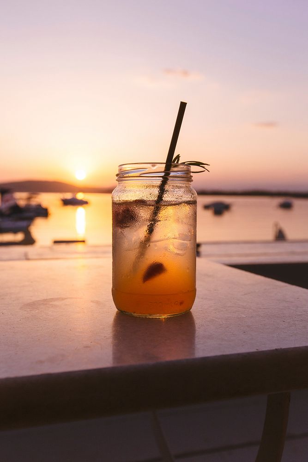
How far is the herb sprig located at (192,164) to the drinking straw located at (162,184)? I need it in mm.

35 millimetres

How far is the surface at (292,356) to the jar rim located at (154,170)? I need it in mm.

191 millimetres

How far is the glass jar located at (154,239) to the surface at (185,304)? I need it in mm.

63 millimetres

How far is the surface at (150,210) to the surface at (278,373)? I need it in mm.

179 millimetres

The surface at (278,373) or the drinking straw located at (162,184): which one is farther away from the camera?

The drinking straw located at (162,184)

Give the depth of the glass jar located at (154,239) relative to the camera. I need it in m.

0.549 metres

